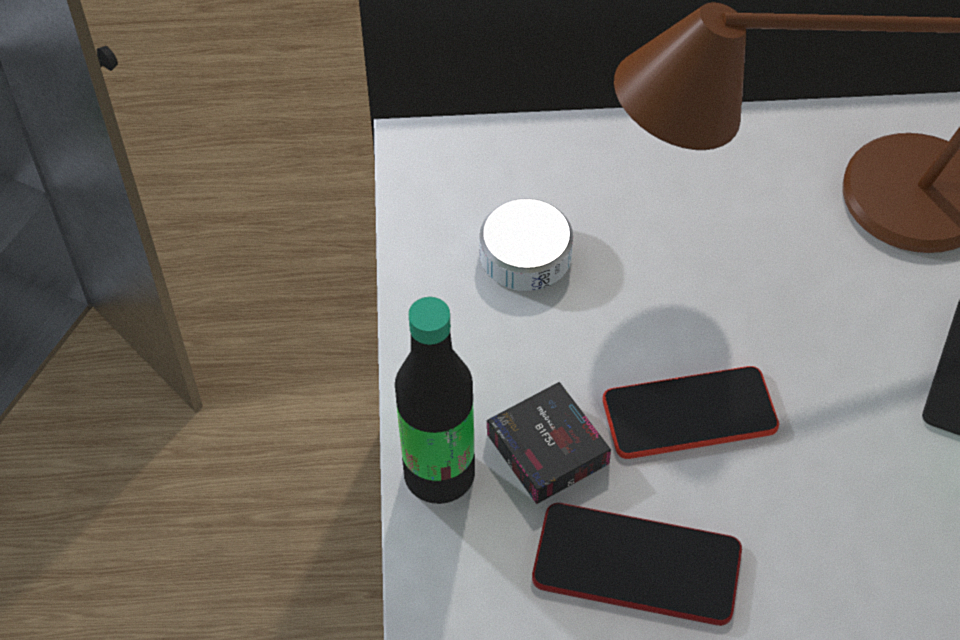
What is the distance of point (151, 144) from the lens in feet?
8.002

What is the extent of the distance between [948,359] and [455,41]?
0.594m

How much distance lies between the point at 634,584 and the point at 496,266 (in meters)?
0.320

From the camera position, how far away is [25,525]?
205.3 centimetres

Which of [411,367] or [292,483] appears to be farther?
[292,483]

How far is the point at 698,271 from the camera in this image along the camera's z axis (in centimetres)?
139.7

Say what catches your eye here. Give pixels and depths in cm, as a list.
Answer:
- can [526,244]: 137.2 cm

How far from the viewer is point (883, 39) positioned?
5.278 ft

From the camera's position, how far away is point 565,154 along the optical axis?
1479 mm

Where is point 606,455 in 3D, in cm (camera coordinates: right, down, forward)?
(10.5, 11.2, 126.5)

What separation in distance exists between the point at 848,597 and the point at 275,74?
5.199 feet

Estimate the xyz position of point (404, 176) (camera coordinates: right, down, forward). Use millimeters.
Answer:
(-72, -138, 1465)

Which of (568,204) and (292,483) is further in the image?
(292,483)

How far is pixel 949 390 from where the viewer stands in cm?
131.2

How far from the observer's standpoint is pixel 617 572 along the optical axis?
47.91 inches

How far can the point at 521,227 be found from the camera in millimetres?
1384

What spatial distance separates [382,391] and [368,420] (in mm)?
822

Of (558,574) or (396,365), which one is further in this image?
(396,365)
